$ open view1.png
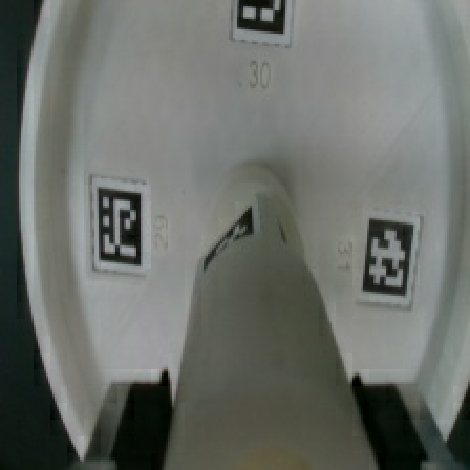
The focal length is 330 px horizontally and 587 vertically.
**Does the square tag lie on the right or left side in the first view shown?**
left

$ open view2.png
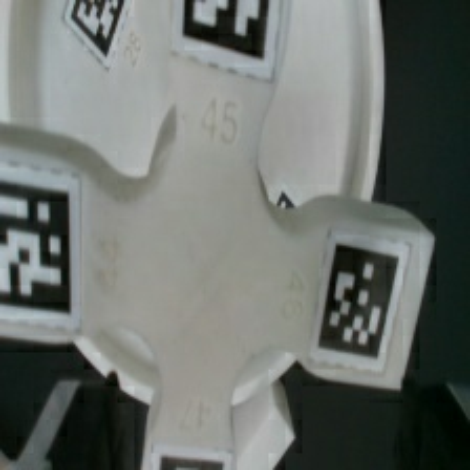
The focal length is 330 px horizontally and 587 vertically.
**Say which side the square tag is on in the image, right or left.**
right

